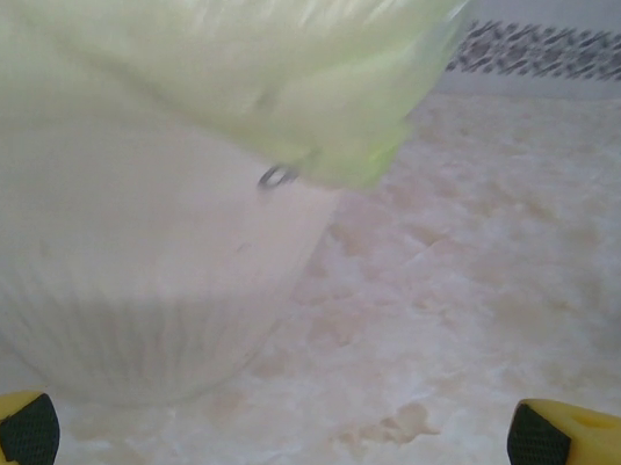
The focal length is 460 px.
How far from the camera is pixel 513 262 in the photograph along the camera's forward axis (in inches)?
18.97

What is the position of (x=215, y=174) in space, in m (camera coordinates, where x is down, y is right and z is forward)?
(-0.017, -0.028, 0.131)

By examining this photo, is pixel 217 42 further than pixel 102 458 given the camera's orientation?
No

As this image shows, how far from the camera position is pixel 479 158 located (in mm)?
584

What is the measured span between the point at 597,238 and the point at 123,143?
0.567 m

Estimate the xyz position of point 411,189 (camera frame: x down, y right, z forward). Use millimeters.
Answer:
(-47, 111, 517)

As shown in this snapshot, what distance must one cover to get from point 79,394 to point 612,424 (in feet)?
1.023

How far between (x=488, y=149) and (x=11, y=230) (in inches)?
22.54

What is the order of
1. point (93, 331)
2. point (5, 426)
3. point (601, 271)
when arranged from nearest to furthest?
point (5, 426), point (93, 331), point (601, 271)

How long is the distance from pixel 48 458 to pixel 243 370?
26.0 centimetres

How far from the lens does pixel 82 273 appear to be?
15.8cm

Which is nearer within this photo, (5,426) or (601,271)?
(5,426)

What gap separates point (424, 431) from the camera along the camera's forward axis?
1.126 feet

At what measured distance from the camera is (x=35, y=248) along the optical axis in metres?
0.145

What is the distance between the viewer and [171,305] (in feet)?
0.622

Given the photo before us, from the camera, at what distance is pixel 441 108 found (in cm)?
63.7

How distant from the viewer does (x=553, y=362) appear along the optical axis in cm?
41.3

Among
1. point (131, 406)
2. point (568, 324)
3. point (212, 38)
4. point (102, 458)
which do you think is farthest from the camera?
point (568, 324)

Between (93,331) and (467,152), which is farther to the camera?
(467,152)

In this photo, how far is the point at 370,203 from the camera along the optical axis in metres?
0.488

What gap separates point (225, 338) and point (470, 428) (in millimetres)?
221

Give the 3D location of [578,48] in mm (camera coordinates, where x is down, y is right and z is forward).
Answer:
(-255, 371, 665)

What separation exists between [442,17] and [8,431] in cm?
15.2
